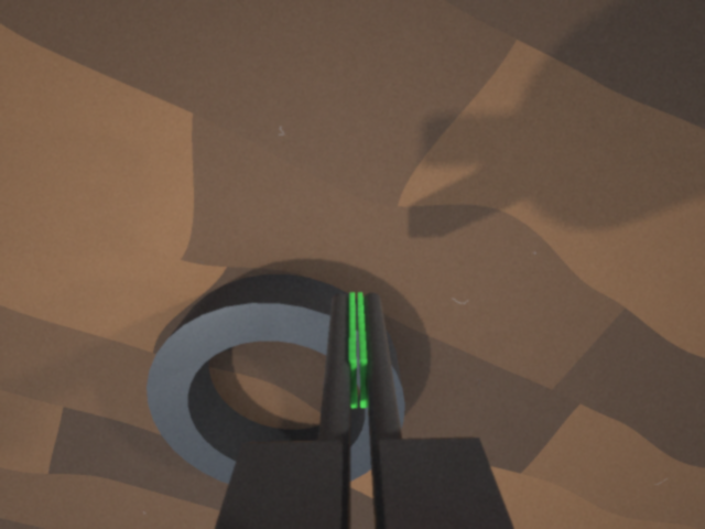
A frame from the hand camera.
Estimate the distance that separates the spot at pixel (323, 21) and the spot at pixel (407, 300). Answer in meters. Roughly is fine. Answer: About 0.11m
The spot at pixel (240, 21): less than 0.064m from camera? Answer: No
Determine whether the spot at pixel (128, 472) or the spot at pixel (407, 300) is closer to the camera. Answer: The spot at pixel (407, 300)
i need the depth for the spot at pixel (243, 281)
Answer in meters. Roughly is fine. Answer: About 0.15m
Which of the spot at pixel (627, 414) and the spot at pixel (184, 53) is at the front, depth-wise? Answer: The spot at pixel (184, 53)
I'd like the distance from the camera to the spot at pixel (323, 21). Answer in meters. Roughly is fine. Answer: About 0.11m
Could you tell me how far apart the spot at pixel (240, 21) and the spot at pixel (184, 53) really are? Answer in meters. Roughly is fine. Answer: About 0.02m
